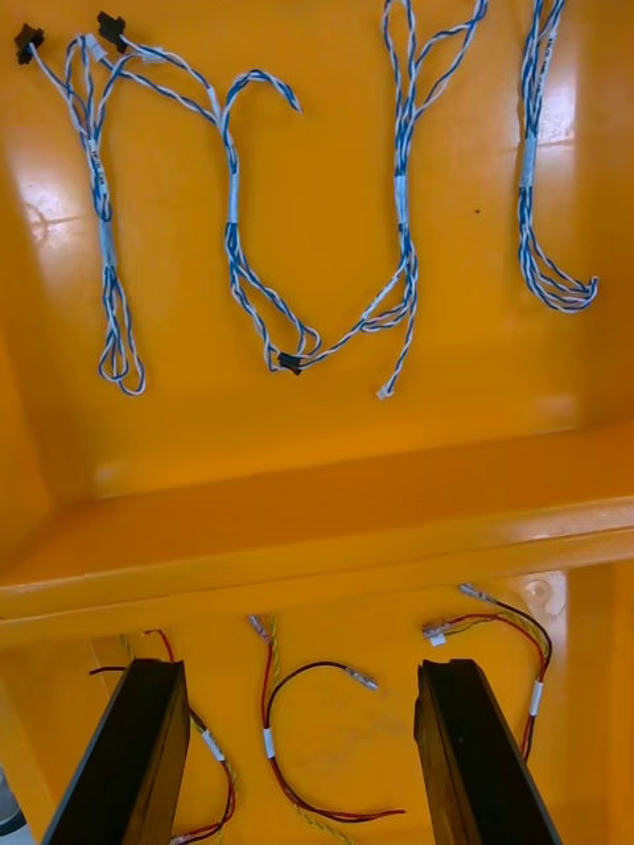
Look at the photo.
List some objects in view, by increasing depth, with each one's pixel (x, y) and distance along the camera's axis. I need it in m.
- blue white twisted cable: [407, 114]; 0.216 m
- blue white twisted cable: [241, 272]; 0.231 m
- blue white twisted cable: [554, 287]; 0.238 m
- blue white twisted cable: [120, 365]; 0.246 m
- yellow plastic bin: [501, 457]; 0.249 m
- red black wire harness: [510, 615]; 0.294 m
- red black wire harness: [267, 700]; 0.308 m

